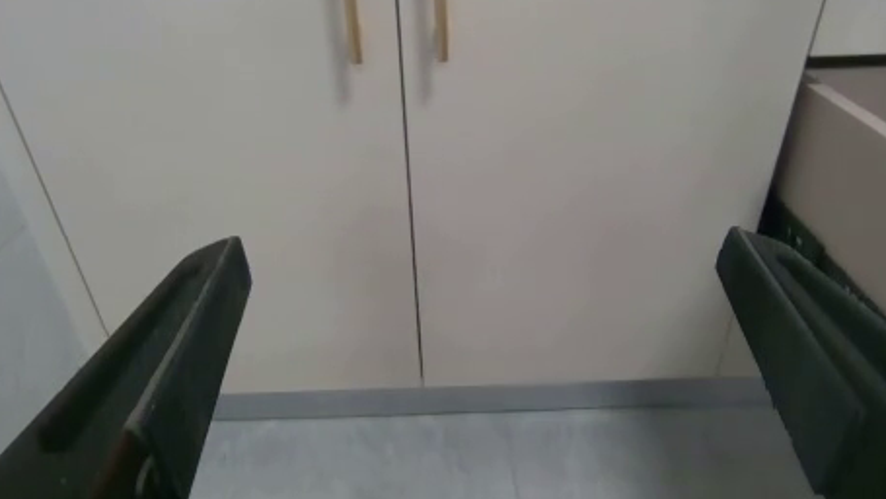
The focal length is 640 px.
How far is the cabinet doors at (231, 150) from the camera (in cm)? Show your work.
Actual size ≈ 40.1 cm
Endpoints: (34, 164), (403, 139)
Apparent size = √((403 - 34)² + (164 - 139)²) = 370 px
Distance = focal length · actual size / apparent size = 640 · 40.1 / 370 = 69.4 cm
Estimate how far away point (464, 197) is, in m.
0.745
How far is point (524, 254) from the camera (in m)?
0.798
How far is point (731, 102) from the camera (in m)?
0.689
